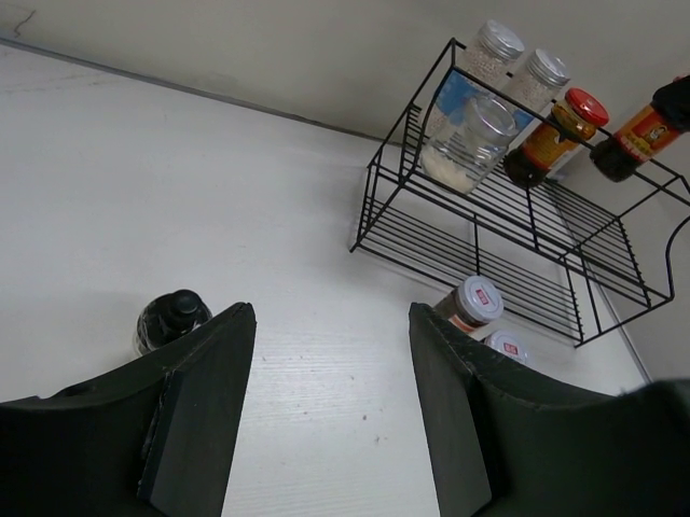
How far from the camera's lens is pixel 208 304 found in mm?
470

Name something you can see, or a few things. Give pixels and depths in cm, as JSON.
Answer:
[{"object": "black-capped jar", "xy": [170, 319], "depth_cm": 31.3}]

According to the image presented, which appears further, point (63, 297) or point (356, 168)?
point (356, 168)

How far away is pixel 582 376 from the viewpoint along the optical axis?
67.4 cm

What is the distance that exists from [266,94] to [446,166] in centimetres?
36.2

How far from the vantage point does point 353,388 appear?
1.605ft

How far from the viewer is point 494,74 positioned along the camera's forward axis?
508 mm

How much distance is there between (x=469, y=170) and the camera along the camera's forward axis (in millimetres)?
496

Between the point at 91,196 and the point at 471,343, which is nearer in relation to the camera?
the point at 471,343

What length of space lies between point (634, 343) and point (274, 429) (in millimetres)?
758

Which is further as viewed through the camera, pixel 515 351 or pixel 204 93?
pixel 204 93

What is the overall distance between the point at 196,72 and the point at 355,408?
0.544 metres

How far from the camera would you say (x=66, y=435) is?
0.050 meters

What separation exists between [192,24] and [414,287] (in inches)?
19.16

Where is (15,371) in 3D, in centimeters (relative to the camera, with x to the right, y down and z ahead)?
(-28.8, 9.2, 36.2)

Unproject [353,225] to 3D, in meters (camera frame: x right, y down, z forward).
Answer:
(0.007, -0.059, 0.635)

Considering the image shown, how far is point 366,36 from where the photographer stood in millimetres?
642

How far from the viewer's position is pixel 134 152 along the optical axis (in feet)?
1.769
